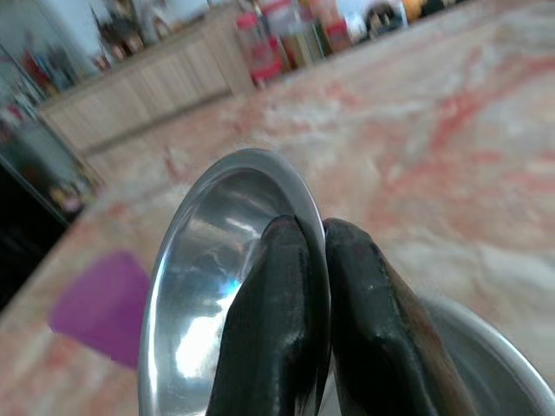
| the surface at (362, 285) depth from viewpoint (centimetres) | 6.6 |
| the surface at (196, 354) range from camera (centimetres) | 16.1 |
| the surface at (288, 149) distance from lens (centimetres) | 49.2 |
